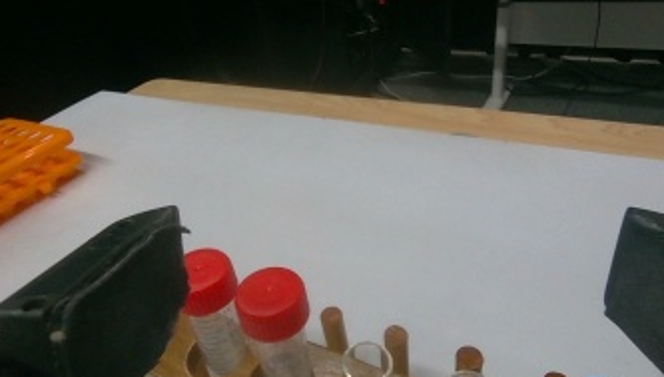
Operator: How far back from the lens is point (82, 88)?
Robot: 1.31 m
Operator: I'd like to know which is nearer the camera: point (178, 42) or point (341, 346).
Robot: Point (341, 346)
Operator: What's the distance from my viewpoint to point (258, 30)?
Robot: 1.61 m
